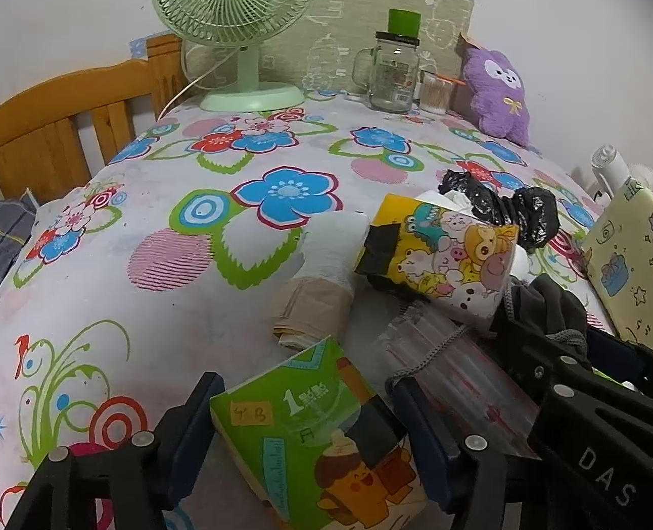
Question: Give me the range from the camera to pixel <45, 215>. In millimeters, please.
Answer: 384 millimeters

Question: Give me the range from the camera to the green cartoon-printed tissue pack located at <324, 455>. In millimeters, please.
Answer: 81 millimeters

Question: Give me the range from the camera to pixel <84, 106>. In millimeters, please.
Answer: 459 millimeters

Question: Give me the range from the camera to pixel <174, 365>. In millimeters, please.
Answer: 123 millimeters

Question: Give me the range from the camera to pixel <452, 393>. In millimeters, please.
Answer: 108 millimeters

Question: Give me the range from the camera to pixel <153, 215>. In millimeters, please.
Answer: 205 millimeters

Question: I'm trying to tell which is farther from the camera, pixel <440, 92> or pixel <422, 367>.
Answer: Pixel <440, 92>

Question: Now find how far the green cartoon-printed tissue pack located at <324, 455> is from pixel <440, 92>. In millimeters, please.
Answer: 607 millimeters

